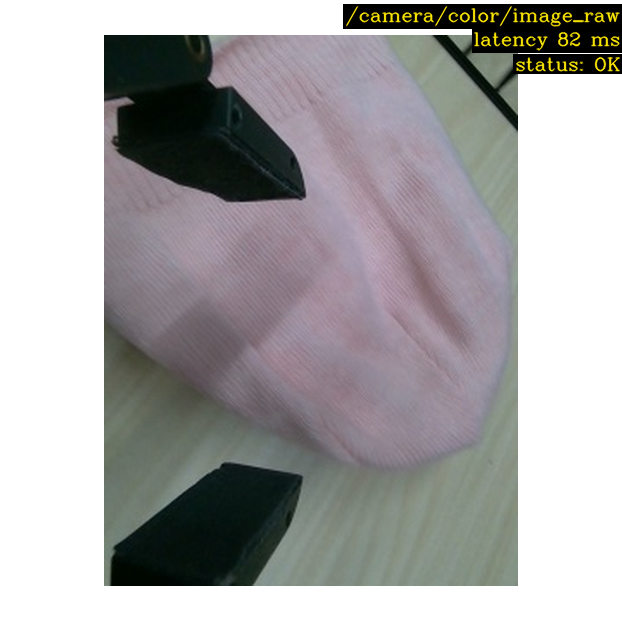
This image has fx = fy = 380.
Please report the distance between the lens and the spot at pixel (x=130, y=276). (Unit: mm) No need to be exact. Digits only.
143
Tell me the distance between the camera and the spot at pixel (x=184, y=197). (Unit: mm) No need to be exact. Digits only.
155
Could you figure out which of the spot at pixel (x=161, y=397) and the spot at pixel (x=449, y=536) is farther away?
spot at pixel (x=449, y=536)
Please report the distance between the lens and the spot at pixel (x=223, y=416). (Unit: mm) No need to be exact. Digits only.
162
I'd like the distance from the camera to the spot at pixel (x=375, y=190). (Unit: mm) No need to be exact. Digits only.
185
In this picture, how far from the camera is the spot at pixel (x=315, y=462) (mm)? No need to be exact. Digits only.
173
